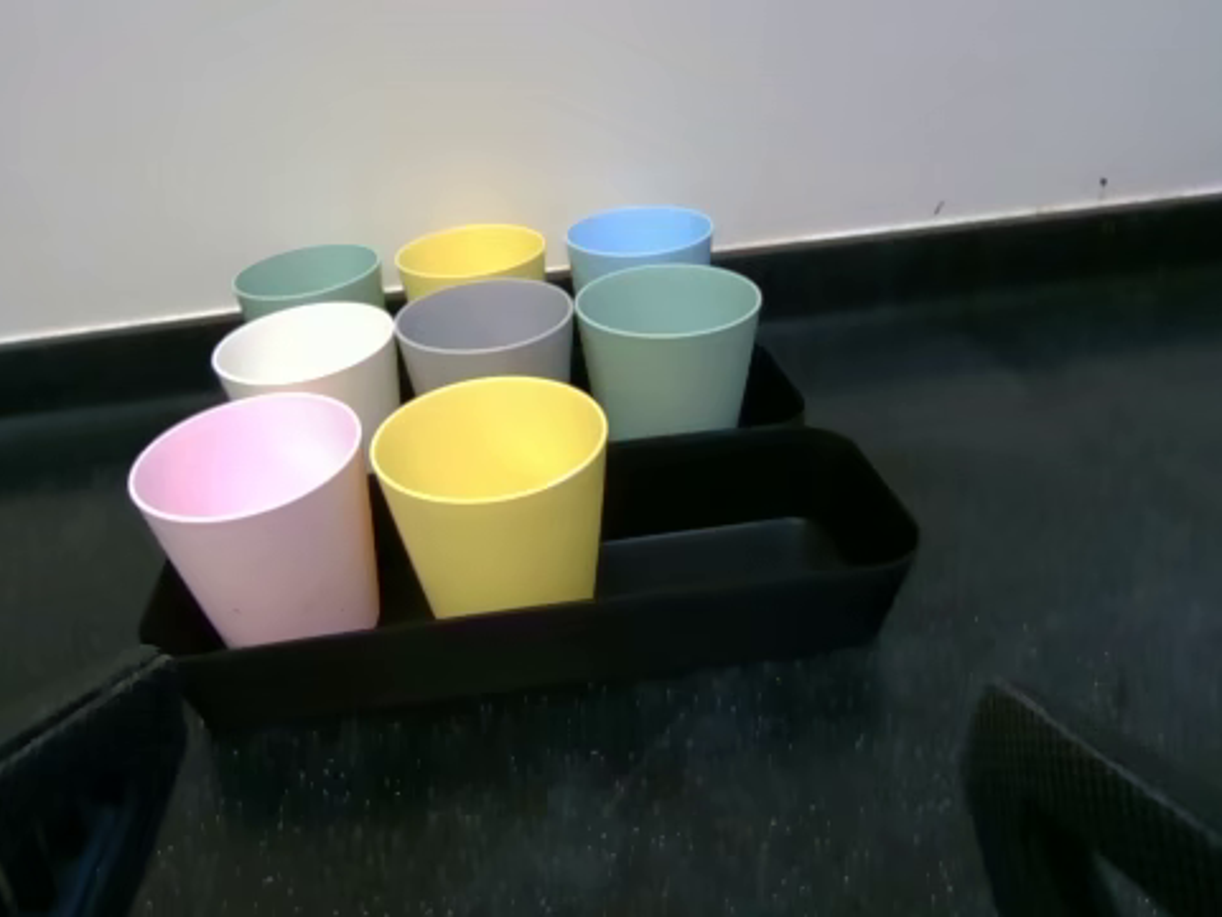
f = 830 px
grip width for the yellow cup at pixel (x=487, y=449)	2.6 inches.
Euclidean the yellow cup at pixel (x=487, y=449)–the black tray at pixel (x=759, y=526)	4.9 inches.
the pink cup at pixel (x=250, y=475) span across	2.5 inches.
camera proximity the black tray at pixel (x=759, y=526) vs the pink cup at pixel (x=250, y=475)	The pink cup.
